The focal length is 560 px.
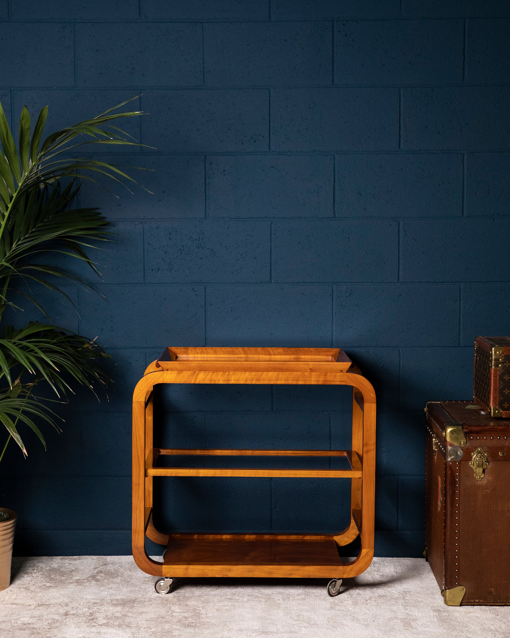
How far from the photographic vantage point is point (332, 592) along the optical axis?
7.27 feet

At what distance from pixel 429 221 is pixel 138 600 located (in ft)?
6.62

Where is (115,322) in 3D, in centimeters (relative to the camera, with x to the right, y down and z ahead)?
(-64, 2, 255)

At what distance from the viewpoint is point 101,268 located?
2.53 metres

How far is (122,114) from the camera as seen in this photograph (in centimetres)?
201

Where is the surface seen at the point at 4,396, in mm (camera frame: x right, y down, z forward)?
(-964, 298, 2143)

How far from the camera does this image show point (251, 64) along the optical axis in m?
2.46

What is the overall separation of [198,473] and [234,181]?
1272 millimetres

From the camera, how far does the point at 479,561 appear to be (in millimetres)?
2141

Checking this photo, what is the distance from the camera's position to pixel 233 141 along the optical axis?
8.16 ft

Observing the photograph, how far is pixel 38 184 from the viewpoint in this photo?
225cm

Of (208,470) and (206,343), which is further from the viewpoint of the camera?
(206,343)

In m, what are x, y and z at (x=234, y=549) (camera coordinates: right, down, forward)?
(-0.09, 0.97, 2.34)

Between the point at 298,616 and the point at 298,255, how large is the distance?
1.47m

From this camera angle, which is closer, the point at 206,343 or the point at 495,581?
the point at 495,581

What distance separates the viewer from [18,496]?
258 cm

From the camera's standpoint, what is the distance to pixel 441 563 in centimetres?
224

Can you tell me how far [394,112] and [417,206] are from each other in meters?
0.43

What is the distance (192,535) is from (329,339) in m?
1.08

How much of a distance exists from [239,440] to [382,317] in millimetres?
865
